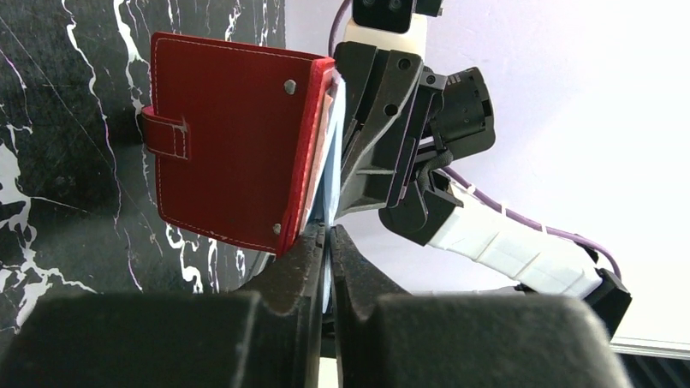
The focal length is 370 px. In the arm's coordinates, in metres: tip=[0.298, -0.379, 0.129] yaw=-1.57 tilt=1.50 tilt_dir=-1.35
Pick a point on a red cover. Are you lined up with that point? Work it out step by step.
Red cover: at (229, 130)
Spot straight below the gripper: (246, 225)
Offset right in the picture ~ 0.013 m (measured parallel to the ground, though from here the point appears left of the landing spot)
Offset up in the picture ~ 0.037 m
Picture right, in the arm's axes = (cos(yaw), sin(yaw)) = (cos(-1.57), sin(-1.57)) = (0.001, -1.000)
Picture up, in the arm's axes = (-sin(yaw), cos(yaw)) = (1.000, 0.001)
Move = offset right * picture right + offset up * picture up = 0.013 * (0.001, -1.000) + 0.037 * (1.000, 0.001) = (0.037, -0.013) m
Target = tip + move = (0.298, -0.379) + (0.037, -0.013) = (0.335, -0.392) m
Length of the move = sqrt(0.037**2 + (-0.013)**2) = 0.039 m
Lined up (within 0.02 m)? 0.039 >= 0.02, so no
